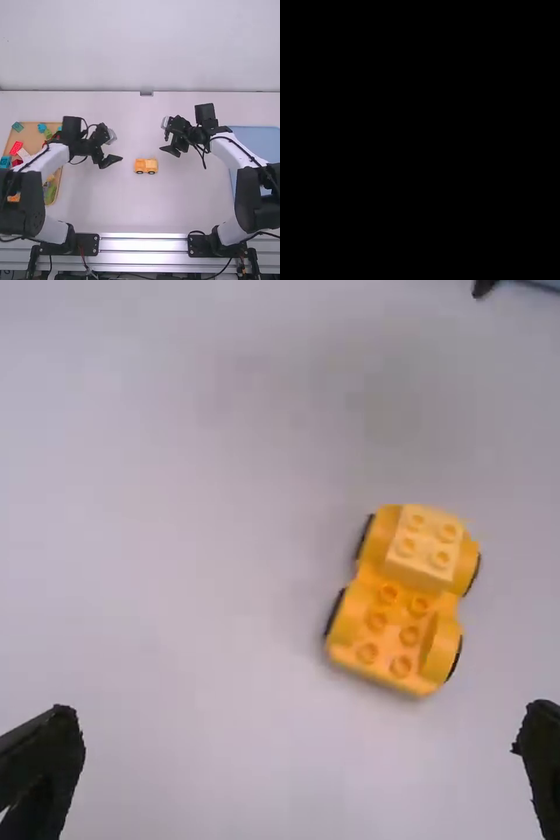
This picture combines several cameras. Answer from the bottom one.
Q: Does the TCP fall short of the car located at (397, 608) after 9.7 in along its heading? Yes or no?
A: No
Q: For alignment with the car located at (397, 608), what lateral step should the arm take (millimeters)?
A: Roughly 45 mm right for the car located at (397, 608).
